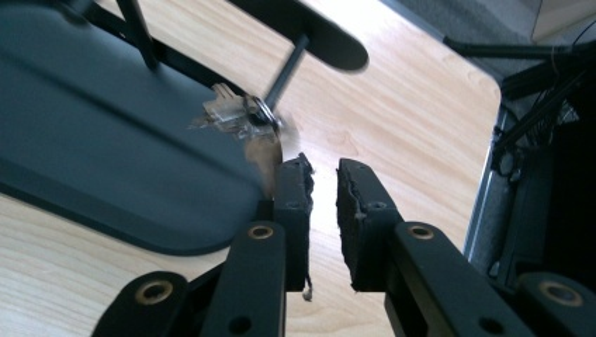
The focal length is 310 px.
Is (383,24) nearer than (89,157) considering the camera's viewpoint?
No

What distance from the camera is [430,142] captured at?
35.9 cm

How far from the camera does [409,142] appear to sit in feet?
1.148

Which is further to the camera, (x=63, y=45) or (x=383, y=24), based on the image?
(x=383, y=24)

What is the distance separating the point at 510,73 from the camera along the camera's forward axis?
1.288 m

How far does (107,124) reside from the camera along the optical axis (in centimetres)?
25.4

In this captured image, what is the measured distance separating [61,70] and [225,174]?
0.157 metres

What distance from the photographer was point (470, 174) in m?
0.373

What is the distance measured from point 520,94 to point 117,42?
1463mm

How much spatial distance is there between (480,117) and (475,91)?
0.110 feet

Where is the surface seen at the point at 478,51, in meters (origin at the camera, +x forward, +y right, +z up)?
(1.172, 0.700, 0.452)

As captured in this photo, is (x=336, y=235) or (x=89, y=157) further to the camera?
(x=336, y=235)

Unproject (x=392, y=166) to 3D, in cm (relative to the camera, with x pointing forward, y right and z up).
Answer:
(33.9, 10.6, 0.2)

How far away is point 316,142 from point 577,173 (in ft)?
3.888

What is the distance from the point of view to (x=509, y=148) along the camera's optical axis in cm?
123.0

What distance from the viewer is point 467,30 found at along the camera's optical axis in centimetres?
126.8

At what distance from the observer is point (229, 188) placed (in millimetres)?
279
